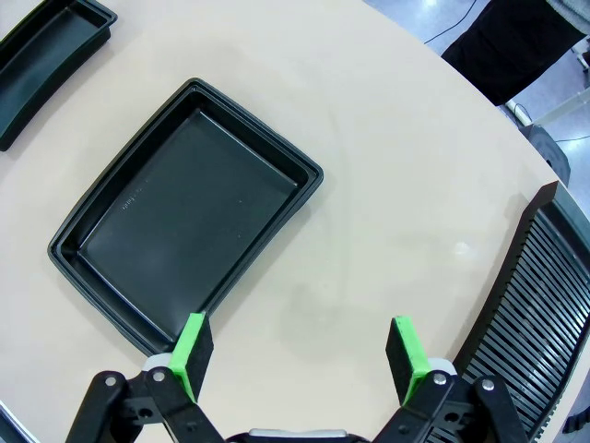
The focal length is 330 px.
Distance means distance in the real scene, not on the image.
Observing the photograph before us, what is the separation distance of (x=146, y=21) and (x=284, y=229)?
0.28 m

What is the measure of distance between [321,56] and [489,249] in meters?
0.27

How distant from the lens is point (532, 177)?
330 mm

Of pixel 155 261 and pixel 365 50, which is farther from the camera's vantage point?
pixel 365 50

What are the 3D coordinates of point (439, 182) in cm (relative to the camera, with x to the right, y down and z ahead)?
(14.4, -4.8, 30.5)

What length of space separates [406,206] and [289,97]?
0.15 m

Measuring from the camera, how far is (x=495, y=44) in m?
0.70

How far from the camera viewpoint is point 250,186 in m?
0.27

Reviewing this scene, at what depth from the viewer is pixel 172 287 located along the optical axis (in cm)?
25.0

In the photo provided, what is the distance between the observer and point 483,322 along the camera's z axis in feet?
0.91

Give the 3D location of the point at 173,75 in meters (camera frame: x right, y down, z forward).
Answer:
(-0.117, -0.151, 0.281)

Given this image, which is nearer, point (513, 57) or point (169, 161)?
point (169, 161)

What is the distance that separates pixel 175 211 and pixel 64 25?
11.29 inches

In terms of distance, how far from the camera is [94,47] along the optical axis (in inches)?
10.21

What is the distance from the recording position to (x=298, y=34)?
30.9 centimetres

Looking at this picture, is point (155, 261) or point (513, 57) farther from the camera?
point (513, 57)

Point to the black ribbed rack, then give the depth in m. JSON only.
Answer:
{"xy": [544, 295], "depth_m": 0.282}

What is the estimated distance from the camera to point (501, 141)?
329 millimetres
